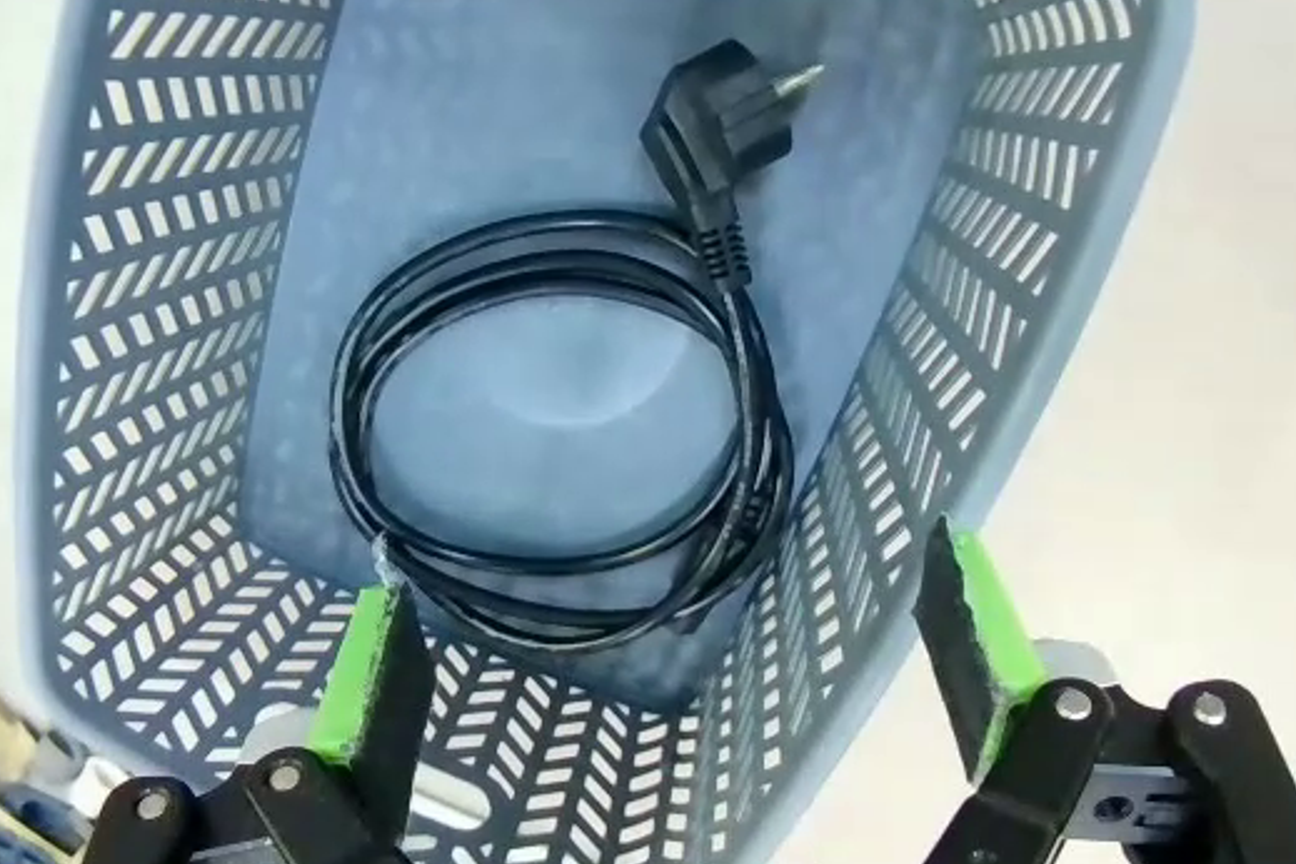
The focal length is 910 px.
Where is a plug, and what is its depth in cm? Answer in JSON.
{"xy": [715, 126], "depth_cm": 23.4}
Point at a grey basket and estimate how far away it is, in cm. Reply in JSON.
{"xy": [176, 635], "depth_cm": 30.2}
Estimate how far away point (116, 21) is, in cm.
18.8
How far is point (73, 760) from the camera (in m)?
2.048
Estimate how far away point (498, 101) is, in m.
0.282
